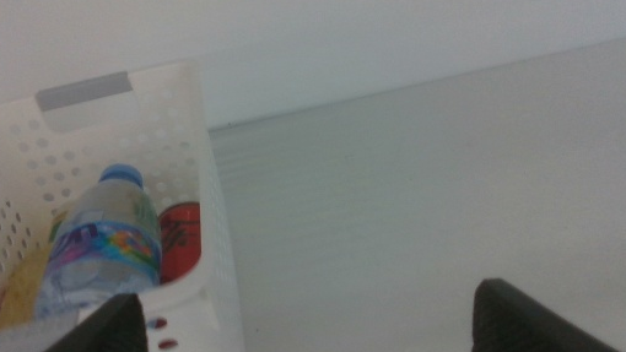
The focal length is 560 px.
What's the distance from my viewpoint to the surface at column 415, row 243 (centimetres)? Roughly 45.4 centimetres from the viewpoint.
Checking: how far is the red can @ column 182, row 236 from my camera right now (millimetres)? I'd estimate 410 millimetres.
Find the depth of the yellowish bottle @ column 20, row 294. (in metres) Roughly 0.407 metres.
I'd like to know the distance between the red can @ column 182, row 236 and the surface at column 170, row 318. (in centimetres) I get 18.0 centimetres.
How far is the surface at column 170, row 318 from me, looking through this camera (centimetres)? I'd say 23.4 centimetres.
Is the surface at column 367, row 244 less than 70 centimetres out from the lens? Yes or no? Yes
